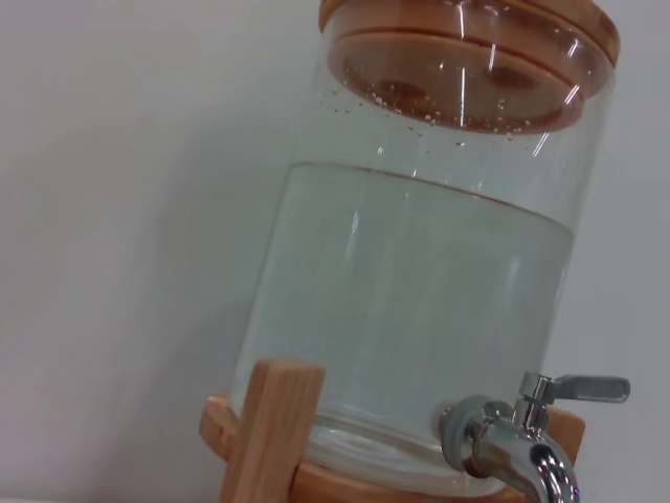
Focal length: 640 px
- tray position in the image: Not found
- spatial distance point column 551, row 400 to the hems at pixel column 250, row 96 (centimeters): No hems in this image
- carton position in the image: No carton visible
